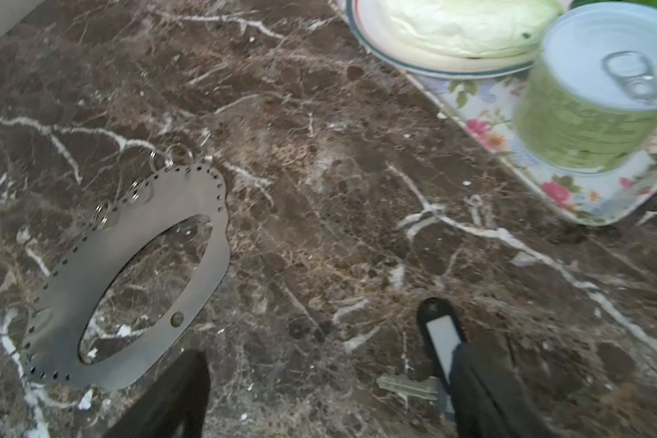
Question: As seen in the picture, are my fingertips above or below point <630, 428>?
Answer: In the picture, the fingertips are above point <630, 428>.

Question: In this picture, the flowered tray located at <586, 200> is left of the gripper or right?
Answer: For the flowered tray located at <586, 200>, it's right.

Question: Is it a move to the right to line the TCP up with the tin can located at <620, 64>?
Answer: yes

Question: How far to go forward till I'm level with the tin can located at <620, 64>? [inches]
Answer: About 4.8in along the axis.

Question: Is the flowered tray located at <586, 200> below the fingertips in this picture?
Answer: No.

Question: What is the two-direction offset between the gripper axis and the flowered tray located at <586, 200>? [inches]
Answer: Move 6.4in right and 0.8in down.

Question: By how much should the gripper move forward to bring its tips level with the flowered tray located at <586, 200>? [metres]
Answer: Roughly 0.116m.

